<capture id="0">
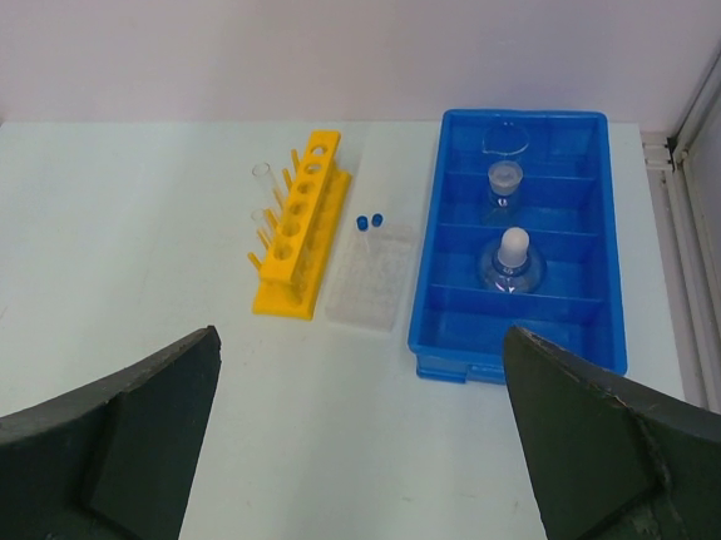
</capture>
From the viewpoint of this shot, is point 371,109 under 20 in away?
no

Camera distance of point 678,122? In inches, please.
It's 26.3 in away.

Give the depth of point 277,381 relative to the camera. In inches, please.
Depth: 22.3 in.

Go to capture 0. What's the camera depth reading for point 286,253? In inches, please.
About 21.9 in from the camera.

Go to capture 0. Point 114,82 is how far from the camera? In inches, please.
Looks like 31.2 in.

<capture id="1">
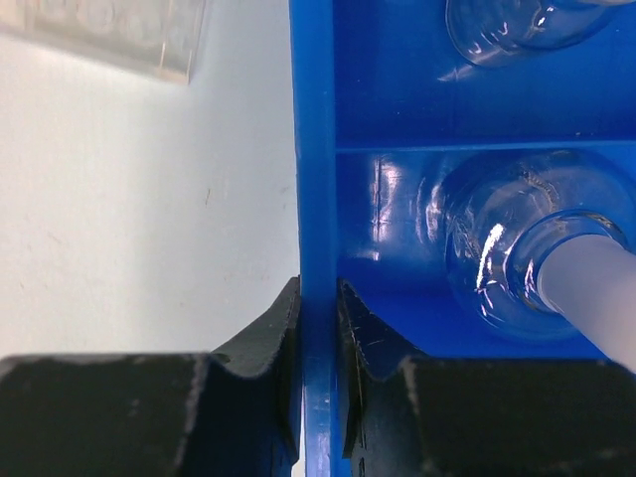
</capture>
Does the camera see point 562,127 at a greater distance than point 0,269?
no

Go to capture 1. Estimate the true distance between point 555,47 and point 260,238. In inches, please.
They're about 6.4 in apart.

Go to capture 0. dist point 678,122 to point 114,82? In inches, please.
~33.4 in

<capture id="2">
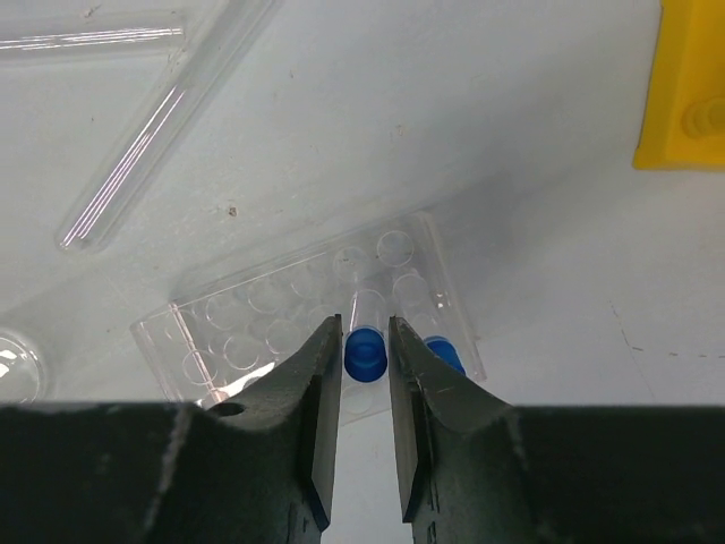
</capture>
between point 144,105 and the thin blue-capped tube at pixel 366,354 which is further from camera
The farther one is point 144,105.

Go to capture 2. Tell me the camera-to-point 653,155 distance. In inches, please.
Roughly 7.8 in from the viewpoint.

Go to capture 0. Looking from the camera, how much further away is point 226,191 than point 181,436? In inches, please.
I'd say 24.5 in.

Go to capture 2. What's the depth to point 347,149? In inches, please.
Estimated at 8.0 in.

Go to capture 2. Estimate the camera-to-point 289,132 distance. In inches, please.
7.9 in, roughly.

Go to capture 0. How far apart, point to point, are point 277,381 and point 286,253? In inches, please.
~5.8 in

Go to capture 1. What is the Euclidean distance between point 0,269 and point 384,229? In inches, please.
They're about 8.4 in apart.

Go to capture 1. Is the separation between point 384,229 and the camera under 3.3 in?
no

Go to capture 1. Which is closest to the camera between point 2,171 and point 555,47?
Point 555,47 is nearer the lens.

